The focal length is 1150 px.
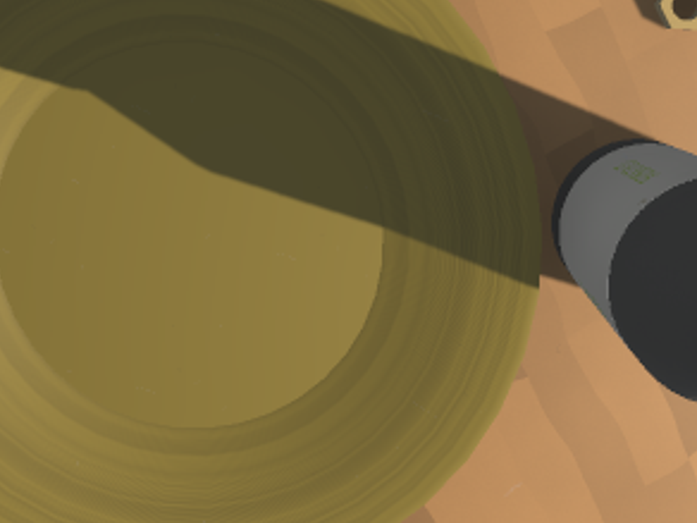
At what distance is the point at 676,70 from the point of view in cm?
31.8

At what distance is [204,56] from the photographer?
316 millimetres

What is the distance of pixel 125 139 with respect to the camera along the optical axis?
12.65 inches

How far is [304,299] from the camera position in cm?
32.9

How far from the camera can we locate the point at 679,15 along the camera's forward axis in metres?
0.315

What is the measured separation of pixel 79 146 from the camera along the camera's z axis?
1.057 feet

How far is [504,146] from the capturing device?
30.1 centimetres

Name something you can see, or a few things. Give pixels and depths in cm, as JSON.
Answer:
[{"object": "plate", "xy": [177, 230], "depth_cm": 32.6}]

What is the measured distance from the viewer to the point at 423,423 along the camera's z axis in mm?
322
